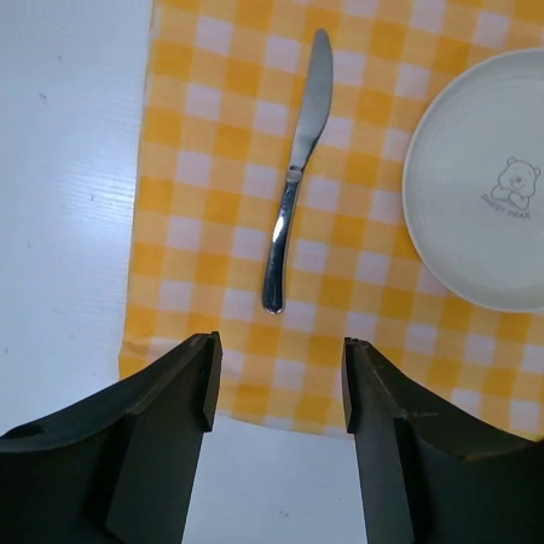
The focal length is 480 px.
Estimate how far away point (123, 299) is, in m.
0.391
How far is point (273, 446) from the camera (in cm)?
41.8
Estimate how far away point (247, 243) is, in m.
0.384
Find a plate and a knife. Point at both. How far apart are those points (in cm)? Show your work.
Plate: at (530, 175), depth: about 38.0 cm
Knife: at (317, 93), depth: about 36.4 cm
Offset in the image plane: about 18.2 cm
Depth offset = 38.0 - 36.4 = 1.6 cm
Distance = sqrt(offset in the image plane^2 + depth offset^2) = sqrt(18.2^2 + 1.6^2) = 18.3 cm
